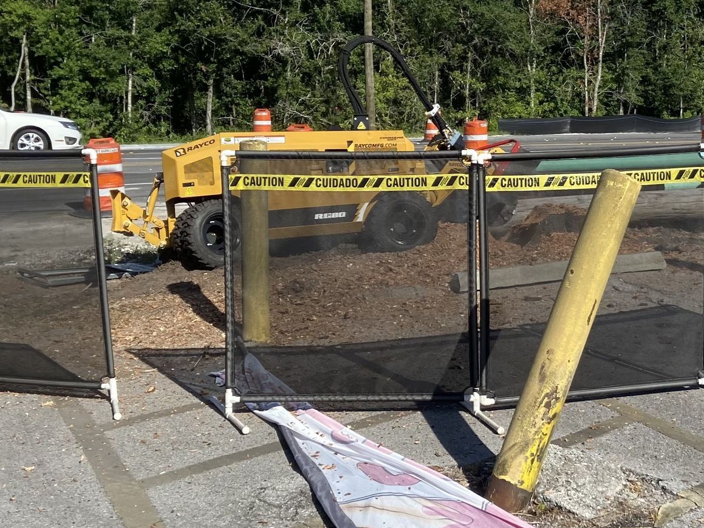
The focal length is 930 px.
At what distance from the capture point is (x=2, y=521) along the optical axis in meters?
4.35

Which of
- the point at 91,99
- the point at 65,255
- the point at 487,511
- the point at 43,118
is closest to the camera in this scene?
the point at 487,511

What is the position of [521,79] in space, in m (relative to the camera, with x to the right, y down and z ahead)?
(7.36, -8.00, 39.73)

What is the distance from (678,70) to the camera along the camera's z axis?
40003 mm

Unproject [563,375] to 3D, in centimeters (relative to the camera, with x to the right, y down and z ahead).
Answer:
(96, 50, 419)

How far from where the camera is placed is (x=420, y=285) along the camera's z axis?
544 cm

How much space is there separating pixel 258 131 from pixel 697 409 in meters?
6.03

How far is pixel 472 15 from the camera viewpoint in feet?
128

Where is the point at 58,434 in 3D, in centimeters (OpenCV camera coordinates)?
(-161, 94, 535)

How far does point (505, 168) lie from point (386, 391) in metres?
1.45

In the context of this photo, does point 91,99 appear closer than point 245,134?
No

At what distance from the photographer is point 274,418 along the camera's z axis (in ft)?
17.0

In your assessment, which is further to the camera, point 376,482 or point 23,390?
point 23,390

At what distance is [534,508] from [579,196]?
6.28 ft

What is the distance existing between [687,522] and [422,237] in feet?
7.25

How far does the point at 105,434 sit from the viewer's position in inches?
210

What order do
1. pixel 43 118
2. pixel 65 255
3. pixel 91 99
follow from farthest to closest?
pixel 91 99 > pixel 43 118 > pixel 65 255

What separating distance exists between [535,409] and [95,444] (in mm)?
2439

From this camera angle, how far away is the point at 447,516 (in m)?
3.92

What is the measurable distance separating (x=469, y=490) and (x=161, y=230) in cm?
618

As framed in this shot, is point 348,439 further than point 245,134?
No

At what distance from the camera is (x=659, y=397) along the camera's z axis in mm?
5552

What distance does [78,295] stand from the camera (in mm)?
5780
